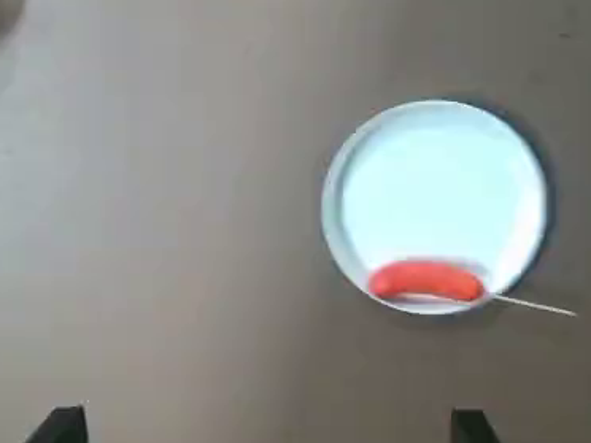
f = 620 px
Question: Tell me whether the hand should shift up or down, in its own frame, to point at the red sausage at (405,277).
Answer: down

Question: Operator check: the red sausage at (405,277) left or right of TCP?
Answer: right

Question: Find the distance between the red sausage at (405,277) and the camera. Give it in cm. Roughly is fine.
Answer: 52 cm

